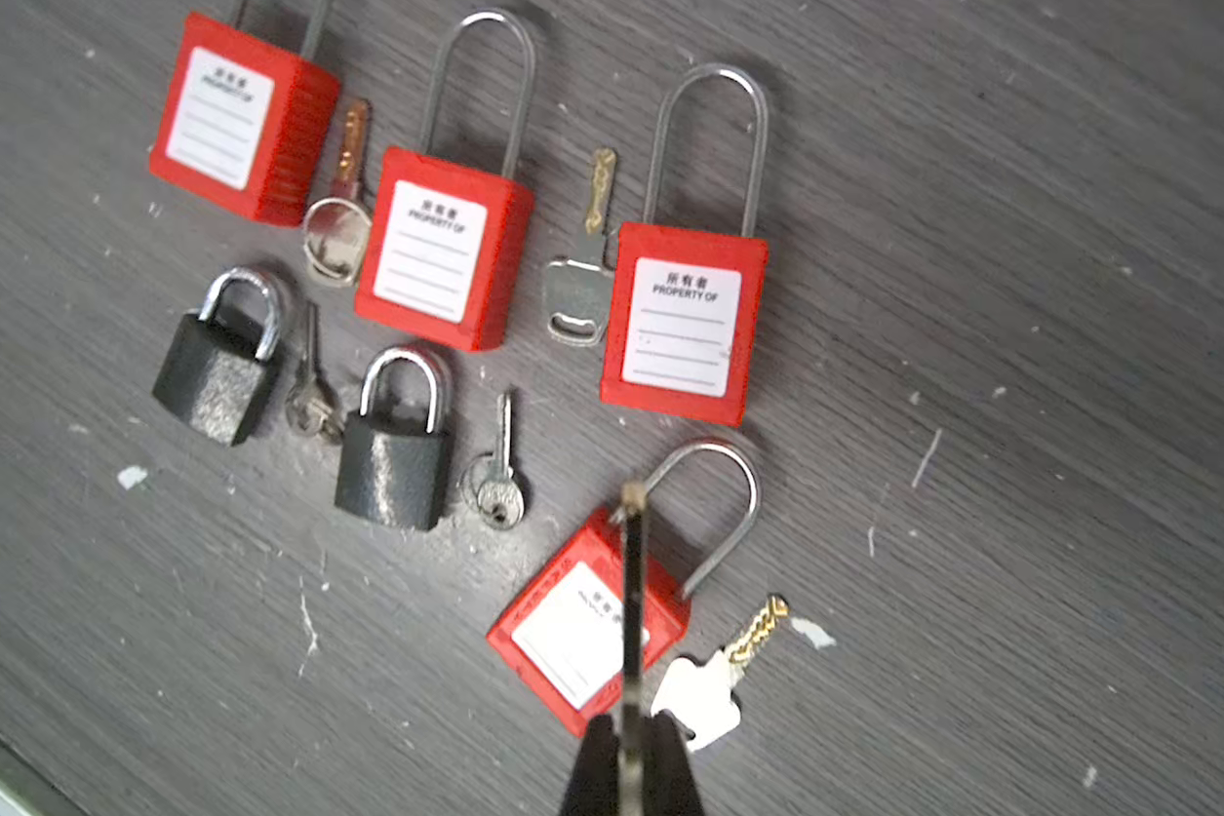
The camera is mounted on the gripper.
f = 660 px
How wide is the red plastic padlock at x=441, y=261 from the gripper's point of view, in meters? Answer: 0.041 m
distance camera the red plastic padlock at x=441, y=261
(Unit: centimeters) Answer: 18.0 cm
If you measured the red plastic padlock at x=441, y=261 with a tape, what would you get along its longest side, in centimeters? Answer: 9.3 cm
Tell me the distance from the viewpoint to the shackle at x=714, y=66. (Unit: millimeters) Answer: 174 mm
